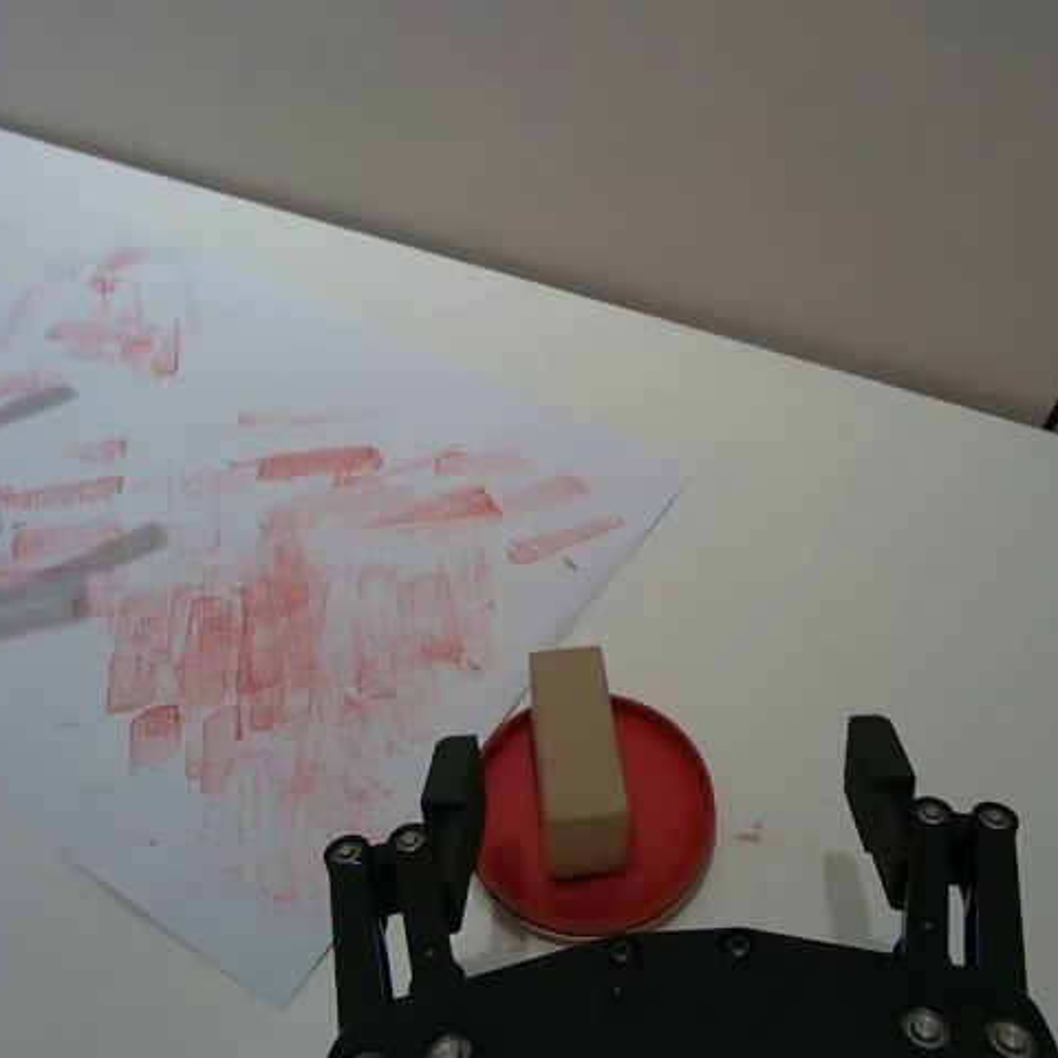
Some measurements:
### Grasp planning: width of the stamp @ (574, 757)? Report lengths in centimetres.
1.9

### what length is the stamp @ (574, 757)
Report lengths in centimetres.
5.5

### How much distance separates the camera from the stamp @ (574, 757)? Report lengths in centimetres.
20.4

